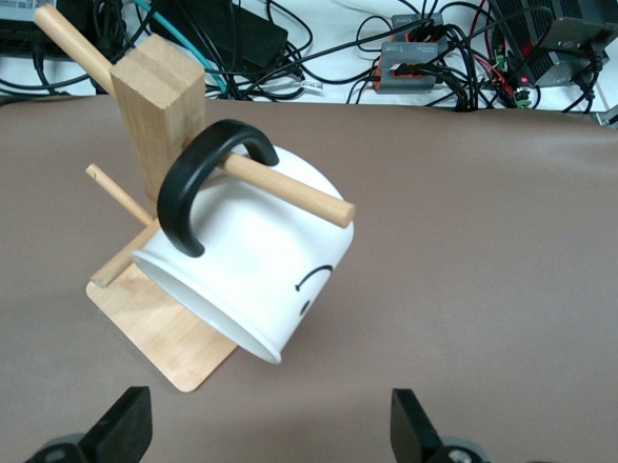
**Question:** Aligning with the upright post at (157, 105). Lateral correction? Vertical correction?
**Answer:** left by 4 centimetres and up by 12 centimetres

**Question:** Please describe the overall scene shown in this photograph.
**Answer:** A white mug with a black handle and a simple drawn face hangs from a peg of a light wooden rack on a brownish-grey surface. Dark electronic equipment and many tangled cables lie along the top of the view. Two black gripper fingers are visible at the bottom edge.

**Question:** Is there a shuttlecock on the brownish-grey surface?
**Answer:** No, there is no shuttlecock on the surface.

**Question:** Please estimate how far the cup at (251, 263) lies ahead of the gripper tips along its pointing axis.
**Answer:** approximately 3 centimetres

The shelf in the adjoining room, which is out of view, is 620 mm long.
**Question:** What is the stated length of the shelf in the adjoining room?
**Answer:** 620 mm.

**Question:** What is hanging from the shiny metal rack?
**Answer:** A mug, but the rack is wooden.

**Question:** What's the left-right and up-down distance between where the gripper is pointing and the cup at (251, 263)?
**Answer:** left by 1 centimetre and up by 6 centimetres

